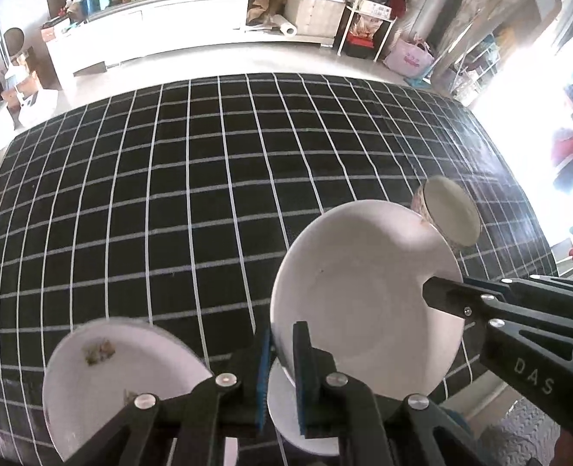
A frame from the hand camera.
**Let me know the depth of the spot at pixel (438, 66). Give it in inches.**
53.8

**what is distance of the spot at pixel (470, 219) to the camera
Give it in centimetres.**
27.8

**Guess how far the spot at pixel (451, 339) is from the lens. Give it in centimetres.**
12.3

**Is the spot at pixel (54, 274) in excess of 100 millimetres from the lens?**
yes

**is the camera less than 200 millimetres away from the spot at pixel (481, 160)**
no

